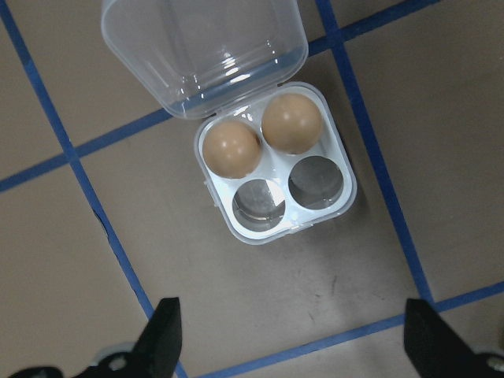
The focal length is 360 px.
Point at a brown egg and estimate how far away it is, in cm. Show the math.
Location: (293, 121)
Endpoints: (262, 124), (322, 124)
Span in the image = 322 - 262 = 60 px
Physical span: about 3.9 cm
Distance = focal length * physical span / span in the image = 360 * 3.9 / 60 = 23.4 cm
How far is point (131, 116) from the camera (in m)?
0.302
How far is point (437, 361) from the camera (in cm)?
11.1
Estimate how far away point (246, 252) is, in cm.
31.8
